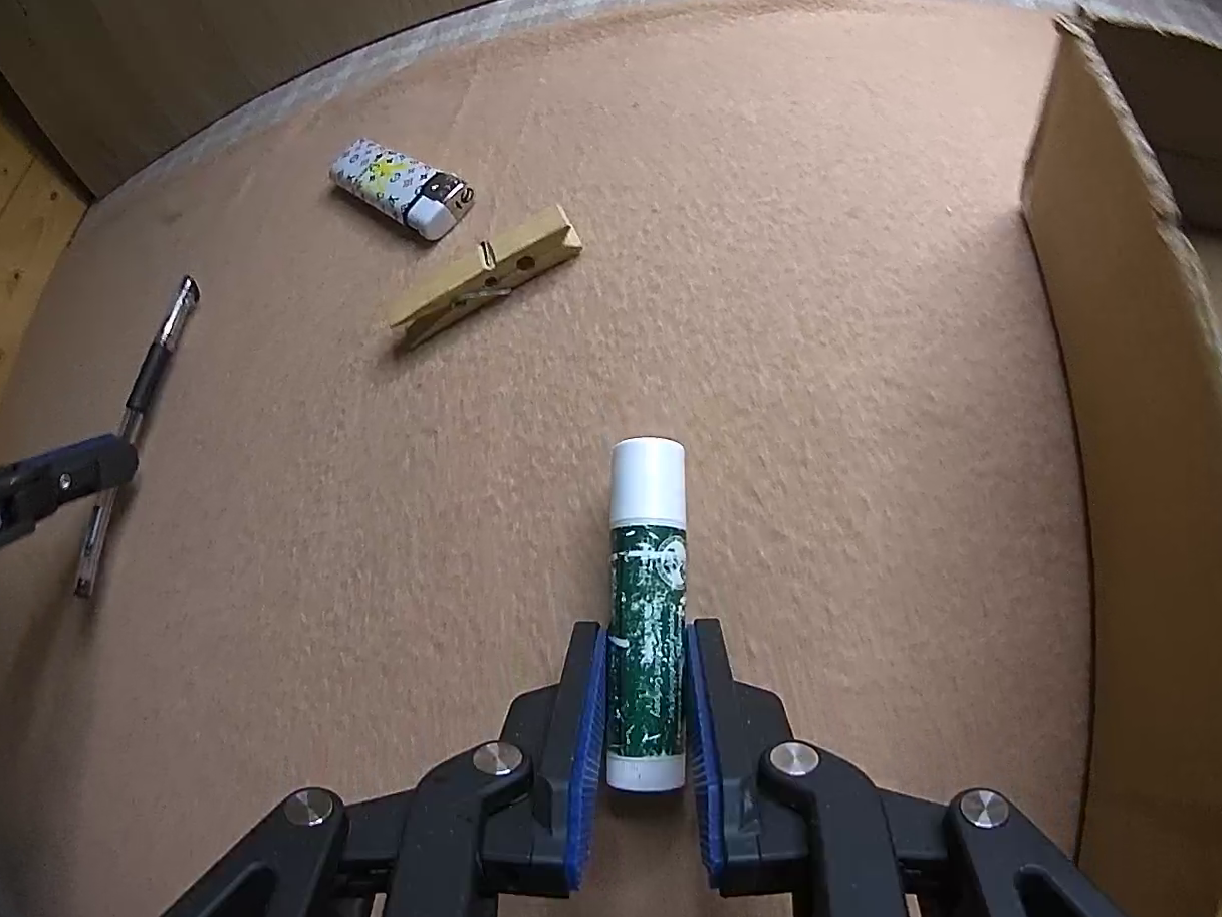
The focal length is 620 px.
At its longest, the green lip balm tube at 650,465 measures roughly 68 millimetres.
The green lip balm tube at 650,465 and the wooden clothespin at 532,247 are 82 millimetres apart.
The physical width of the green lip balm tube at 650,465 comes out to 13 millimetres.
Relative to the camera, the wooden clothespin at 532,247 sits at a depth of 161 millimetres.
